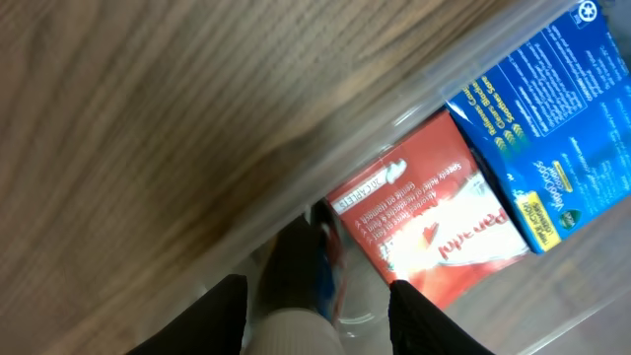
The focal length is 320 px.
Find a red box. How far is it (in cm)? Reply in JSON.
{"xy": [421, 212], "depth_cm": 15.5}
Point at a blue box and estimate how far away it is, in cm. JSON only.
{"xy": [539, 113], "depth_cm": 14.7}
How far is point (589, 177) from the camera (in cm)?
15.6
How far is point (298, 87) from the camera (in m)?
0.174
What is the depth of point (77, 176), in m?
0.176
